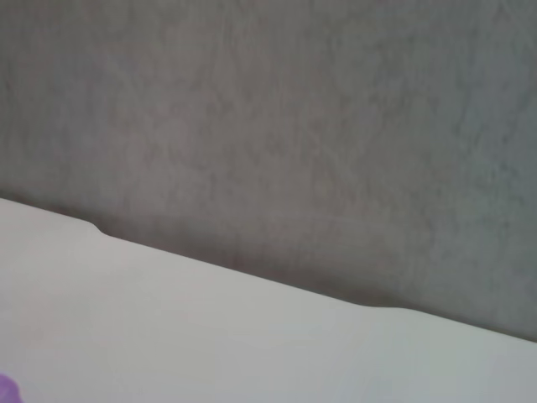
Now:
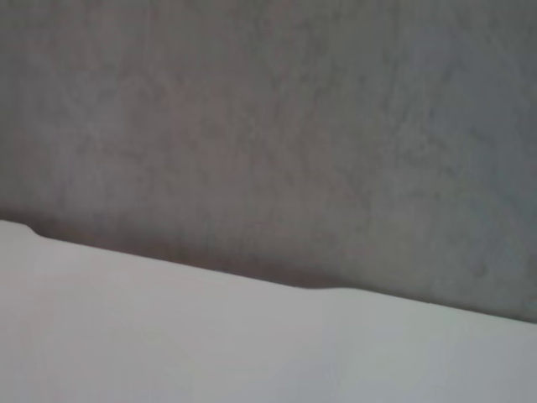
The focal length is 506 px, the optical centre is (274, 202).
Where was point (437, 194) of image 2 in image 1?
[503, 220]
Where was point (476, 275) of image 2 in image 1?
out of view
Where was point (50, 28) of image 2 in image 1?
[128, 36]
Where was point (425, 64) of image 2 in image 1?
[501, 89]
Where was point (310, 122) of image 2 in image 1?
[377, 140]
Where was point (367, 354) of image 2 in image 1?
[426, 378]
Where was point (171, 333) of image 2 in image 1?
[232, 340]
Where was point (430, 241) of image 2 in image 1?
[493, 267]
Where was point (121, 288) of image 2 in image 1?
[182, 291]
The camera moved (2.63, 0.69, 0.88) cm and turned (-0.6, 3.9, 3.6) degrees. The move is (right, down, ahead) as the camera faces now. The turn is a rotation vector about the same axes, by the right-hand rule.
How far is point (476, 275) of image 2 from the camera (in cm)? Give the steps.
Match in image 1: out of view, so can't triangulate
Depth by eye ≈ 48.2 cm
